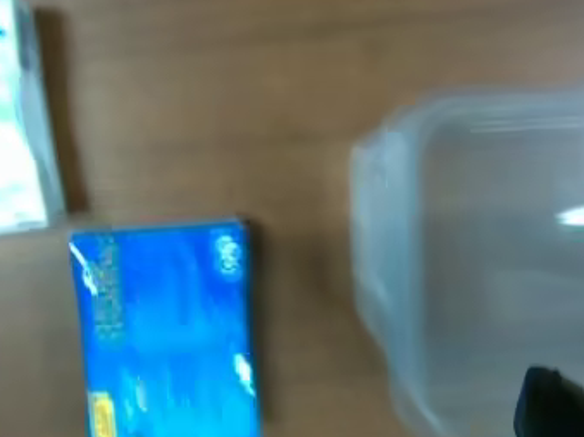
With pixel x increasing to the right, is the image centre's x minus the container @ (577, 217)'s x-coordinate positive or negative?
negative
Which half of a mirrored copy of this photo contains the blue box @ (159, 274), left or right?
right
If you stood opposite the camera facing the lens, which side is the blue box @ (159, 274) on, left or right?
right
